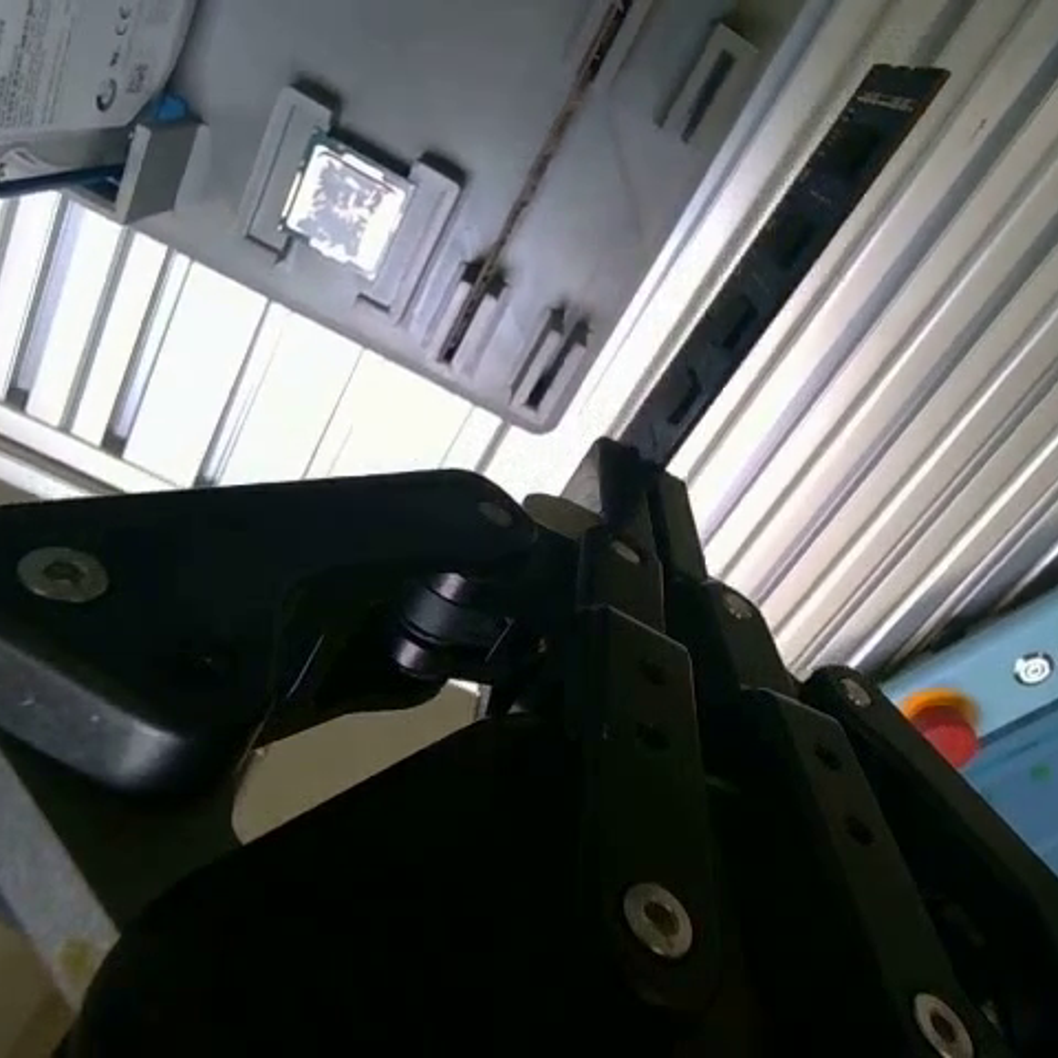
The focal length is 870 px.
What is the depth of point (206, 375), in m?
0.349
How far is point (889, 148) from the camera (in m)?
0.139
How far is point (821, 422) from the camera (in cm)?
35.8
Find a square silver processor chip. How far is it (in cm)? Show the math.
Position in the image: (347, 203)
Edge pixels: (298, 182), (393, 232)
Size in pixels = √((393 − 298)² + (232 − 182)²) = 107 px
Actual size ≈ 3.6 cm
Depth = focal length × actual size / size in pixels = 870 × 3.6 / 107 = 29.3 cm
